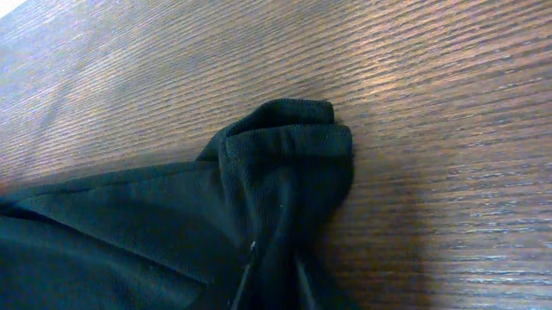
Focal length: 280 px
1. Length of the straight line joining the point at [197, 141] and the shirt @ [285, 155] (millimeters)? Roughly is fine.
about 46 millimetres
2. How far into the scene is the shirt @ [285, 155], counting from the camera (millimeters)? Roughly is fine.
about 102 millimetres
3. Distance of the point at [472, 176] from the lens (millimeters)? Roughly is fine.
about 82 millimetres
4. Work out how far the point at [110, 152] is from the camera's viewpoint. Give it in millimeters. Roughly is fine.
about 150 millimetres
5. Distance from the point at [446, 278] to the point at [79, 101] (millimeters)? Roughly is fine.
about 202 millimetres
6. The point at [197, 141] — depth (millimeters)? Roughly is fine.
about 127 millimetres
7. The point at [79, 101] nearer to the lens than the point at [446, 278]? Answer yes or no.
no
